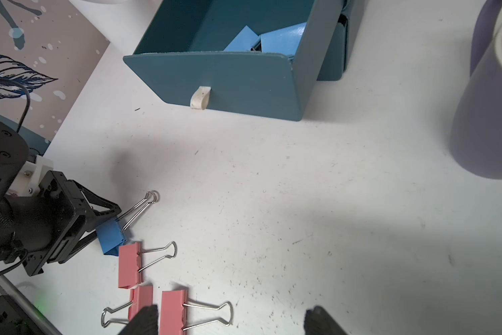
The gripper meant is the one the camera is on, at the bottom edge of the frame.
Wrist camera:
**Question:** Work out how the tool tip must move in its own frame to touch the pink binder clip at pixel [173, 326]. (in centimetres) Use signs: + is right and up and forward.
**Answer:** [-6.1, -14.4, 9.2]

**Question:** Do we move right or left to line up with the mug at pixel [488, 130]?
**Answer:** right

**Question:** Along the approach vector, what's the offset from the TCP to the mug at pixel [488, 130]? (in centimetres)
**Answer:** 9.5

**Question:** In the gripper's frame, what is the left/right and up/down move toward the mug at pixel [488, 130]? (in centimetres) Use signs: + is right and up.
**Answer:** [17.9, 5.1]

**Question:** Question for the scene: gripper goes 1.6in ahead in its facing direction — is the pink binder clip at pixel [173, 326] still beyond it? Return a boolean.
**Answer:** true

